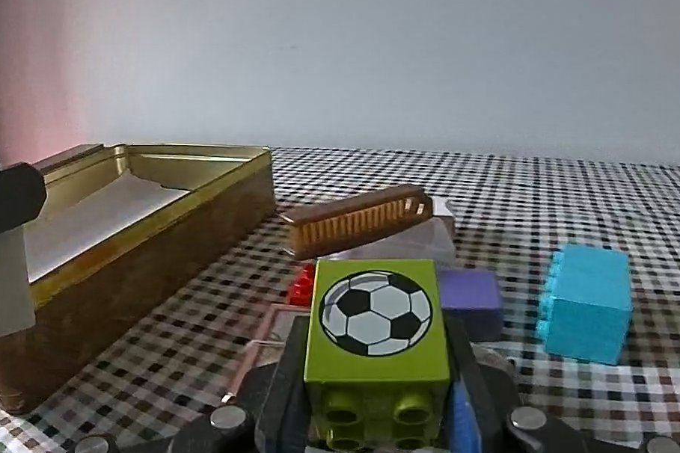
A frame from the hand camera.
### Please check if the lime-green toy brick located at (378, 369)'s width goes beyond 1 centimeter.
A) No
B) Yes
B

### Figure out whether the lime-green toy brick located at (378, 369) or the turquoise plastic brick located at (586, 309) is nearer the camera.
A) the lime-green toy brick
B) the turquoise plastic brick
A

